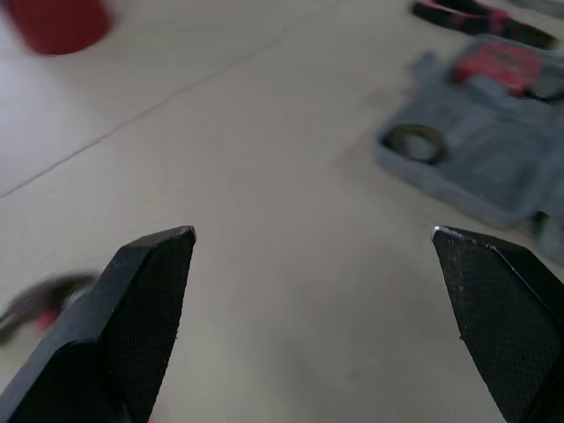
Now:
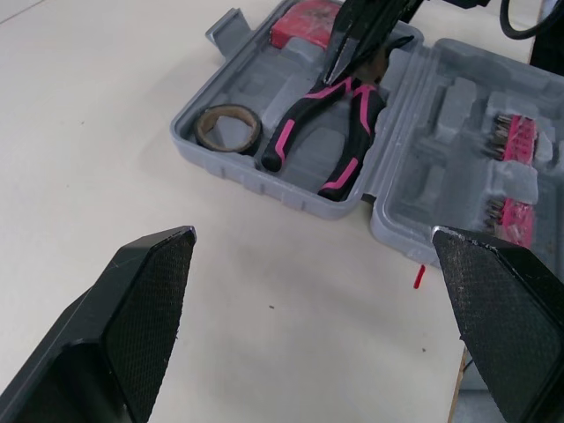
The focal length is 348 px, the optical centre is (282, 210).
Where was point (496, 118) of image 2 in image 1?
out of view
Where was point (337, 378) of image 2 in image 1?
hidden
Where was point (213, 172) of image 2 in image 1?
[399, 174]
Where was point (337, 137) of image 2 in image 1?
[511, 163]
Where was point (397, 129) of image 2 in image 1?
out of view
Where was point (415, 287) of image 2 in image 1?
out of view
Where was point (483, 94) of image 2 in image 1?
out of view
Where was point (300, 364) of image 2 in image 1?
hidden
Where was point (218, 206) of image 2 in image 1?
[401, 201]
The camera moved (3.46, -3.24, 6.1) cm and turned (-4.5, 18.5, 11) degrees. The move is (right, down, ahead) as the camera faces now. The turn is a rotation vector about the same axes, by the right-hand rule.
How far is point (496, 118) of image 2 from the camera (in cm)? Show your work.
In image 1: out of view, so can't triangulate
Estimated depth ≈ 24.7 cm
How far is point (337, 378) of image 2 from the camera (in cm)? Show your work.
In image 1: hidden, so can't triangulate
Estimated depth ≈ 15.8 cm
